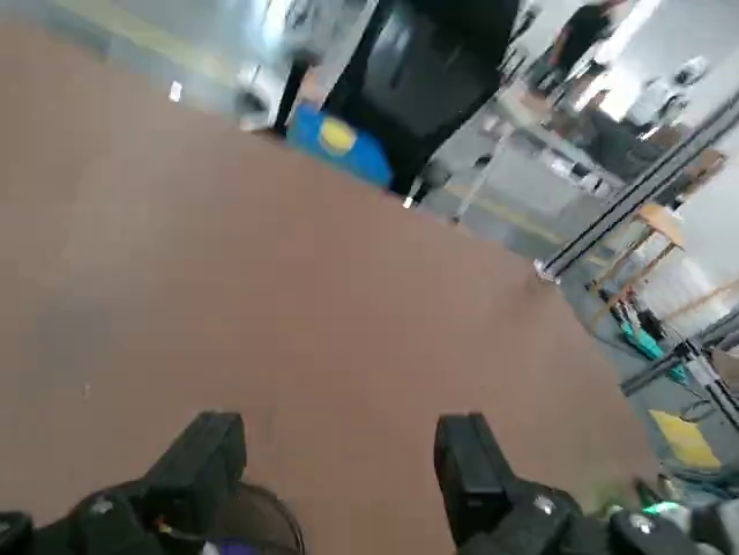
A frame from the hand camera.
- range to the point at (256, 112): 99.7 inches
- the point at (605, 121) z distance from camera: 102.0 inches
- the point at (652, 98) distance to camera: 148.8 inches
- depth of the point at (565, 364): 32.1 inches
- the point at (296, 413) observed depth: 17.9 inches
